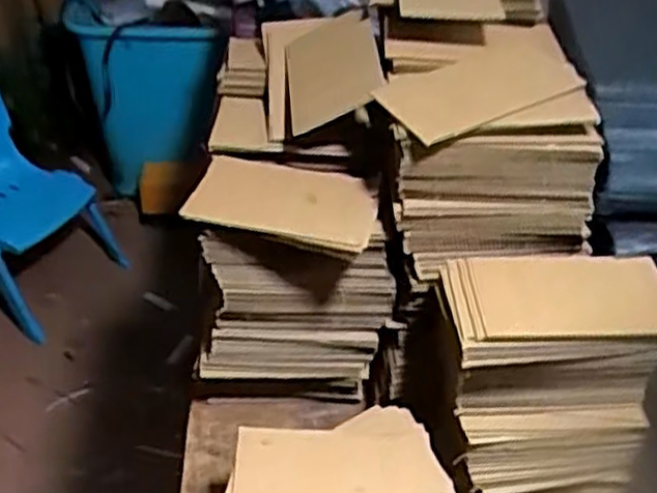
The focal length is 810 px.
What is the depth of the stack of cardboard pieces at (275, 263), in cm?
67.9
